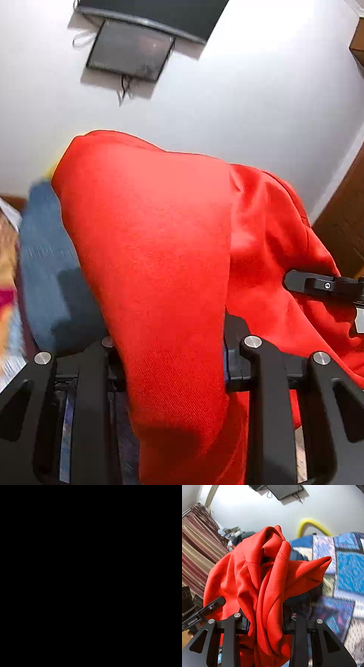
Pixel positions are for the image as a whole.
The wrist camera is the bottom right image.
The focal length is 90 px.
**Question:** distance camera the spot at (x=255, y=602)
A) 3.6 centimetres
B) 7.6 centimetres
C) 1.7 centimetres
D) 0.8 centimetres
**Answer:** B

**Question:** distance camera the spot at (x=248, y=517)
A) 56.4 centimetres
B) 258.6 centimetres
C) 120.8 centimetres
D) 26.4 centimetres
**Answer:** C

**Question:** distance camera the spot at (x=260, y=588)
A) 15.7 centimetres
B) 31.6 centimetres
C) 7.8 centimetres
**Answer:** C

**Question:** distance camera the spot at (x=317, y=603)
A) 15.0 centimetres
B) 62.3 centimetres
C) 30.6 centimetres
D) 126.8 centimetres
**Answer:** C

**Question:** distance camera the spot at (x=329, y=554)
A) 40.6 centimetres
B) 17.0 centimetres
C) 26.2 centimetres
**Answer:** A

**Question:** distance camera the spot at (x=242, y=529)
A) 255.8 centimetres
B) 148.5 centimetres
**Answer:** B

